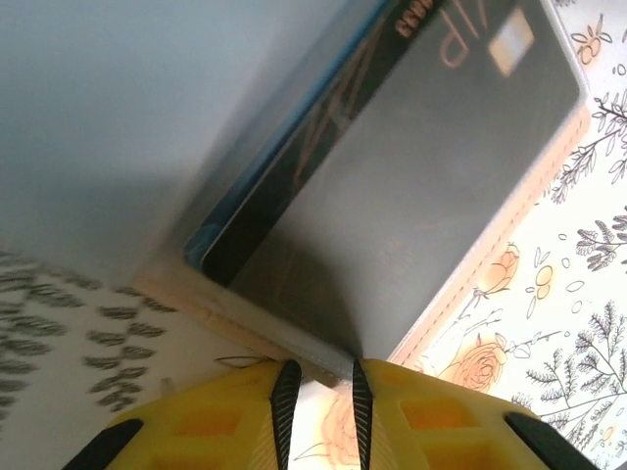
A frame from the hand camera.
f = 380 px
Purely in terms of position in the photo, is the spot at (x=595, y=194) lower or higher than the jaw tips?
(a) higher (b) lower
a
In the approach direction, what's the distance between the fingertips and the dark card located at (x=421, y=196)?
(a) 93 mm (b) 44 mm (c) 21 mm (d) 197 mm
c
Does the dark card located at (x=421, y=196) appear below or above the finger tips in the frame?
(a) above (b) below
a
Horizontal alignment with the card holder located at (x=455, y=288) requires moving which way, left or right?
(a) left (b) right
b
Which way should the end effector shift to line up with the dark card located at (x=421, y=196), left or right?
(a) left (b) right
b
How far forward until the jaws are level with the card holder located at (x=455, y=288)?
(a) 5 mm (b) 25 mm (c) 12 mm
b
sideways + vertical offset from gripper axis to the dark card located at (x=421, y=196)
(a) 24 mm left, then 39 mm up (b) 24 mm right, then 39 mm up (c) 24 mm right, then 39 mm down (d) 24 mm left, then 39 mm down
b
